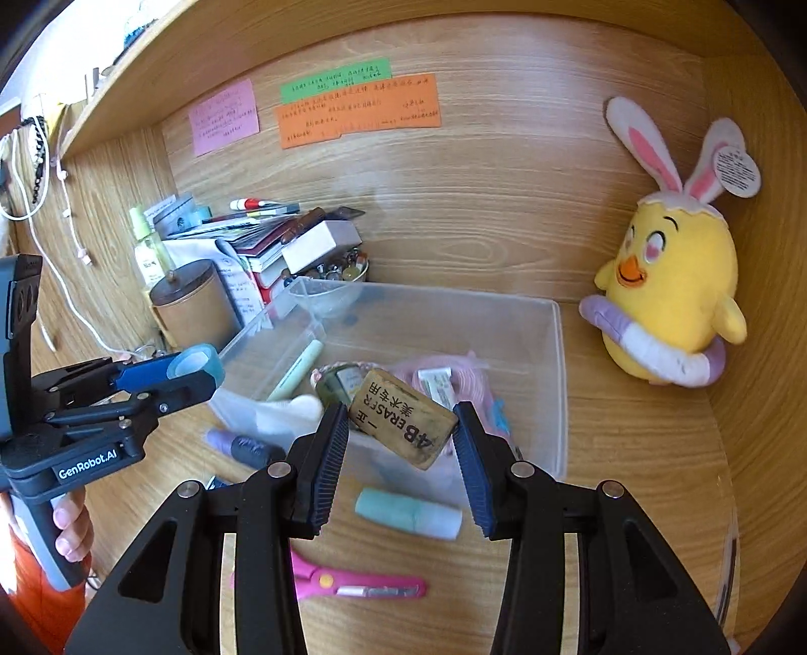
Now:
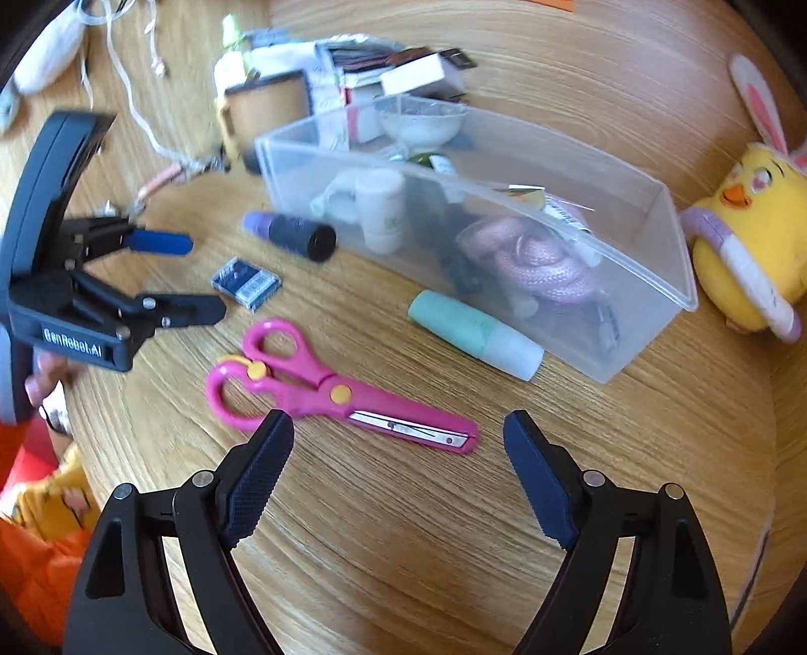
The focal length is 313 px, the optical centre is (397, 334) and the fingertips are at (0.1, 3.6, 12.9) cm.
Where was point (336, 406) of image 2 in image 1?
[325, 589]
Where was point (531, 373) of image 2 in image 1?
[455, 534]
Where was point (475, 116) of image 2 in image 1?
[370, 291]
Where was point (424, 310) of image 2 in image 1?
[366, 505]
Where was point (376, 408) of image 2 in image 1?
[353, 583]
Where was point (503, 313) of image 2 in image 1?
[425, 490]
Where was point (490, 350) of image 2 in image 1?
[420, 528]
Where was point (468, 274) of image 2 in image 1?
[394, 465]
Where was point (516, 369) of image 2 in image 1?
[443, 534]
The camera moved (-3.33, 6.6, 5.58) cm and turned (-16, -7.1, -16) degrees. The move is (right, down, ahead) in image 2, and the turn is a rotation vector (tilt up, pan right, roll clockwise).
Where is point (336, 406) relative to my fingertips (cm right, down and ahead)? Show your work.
Match in image 1: (325, 589)
Lens distortion: too large to triangulate
Depth by eye ≈ 12.9 cm
Right of the camera ≈ -2.6 cm
Down from the camera ≈ 3.1 cm
Offset = (right, down, depth) − fingertips = (-2.6, 3.1, 12.9) − (0.1, 3.6, 12.9) = (-2.7, -0.5, 0.0) cm
Between the fingers? maybe
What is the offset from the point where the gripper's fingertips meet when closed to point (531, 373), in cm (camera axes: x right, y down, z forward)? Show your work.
Match in image 1: (455, 534)
Lens distortion: too large to triangulate
Depth by eye ≈ 13.4 cm
Right of the camera ≈ 6.2 cm
Down from the camera ≈ 1.8 cm
Offset = (right, down, depth) − fingertips = (6.2, 1.8, 13.4) − (0.1, 3.6, 12.9) = (6.1, -1.8, 0.5) cm
Between the fingers? no
